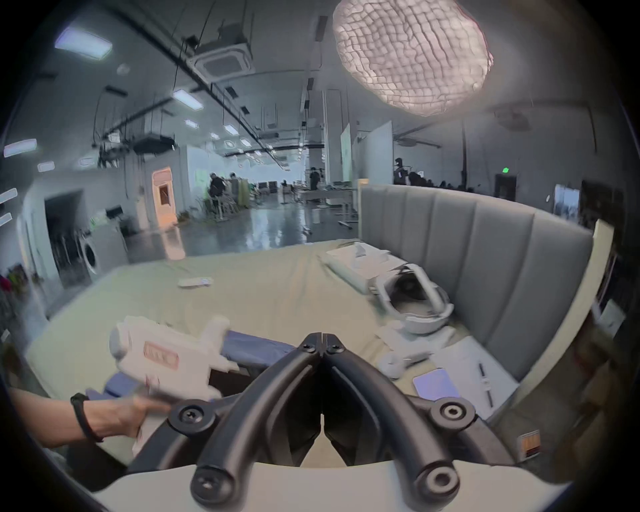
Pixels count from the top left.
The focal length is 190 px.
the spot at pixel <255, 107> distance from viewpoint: 545 centimeters
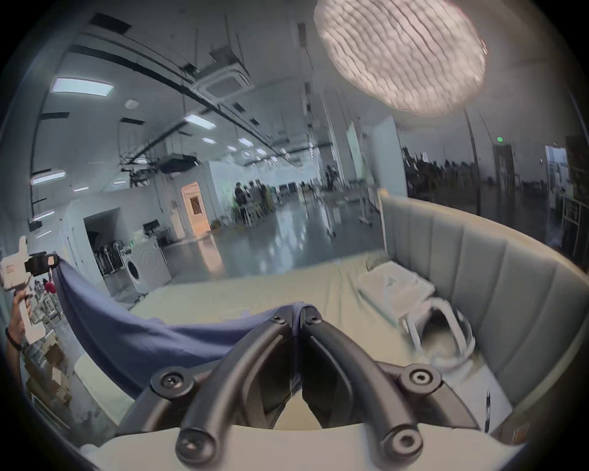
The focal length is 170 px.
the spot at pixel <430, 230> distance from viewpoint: 53 centimeters
